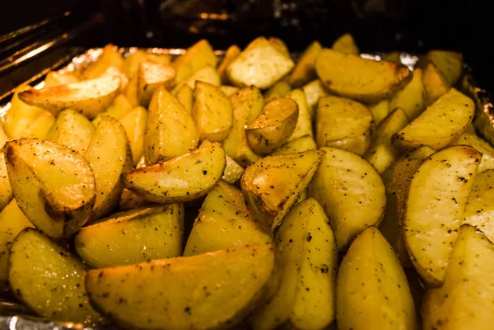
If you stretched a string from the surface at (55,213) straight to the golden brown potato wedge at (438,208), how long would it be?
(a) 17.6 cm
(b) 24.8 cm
(a)

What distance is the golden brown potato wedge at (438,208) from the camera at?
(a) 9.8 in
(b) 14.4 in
(a)

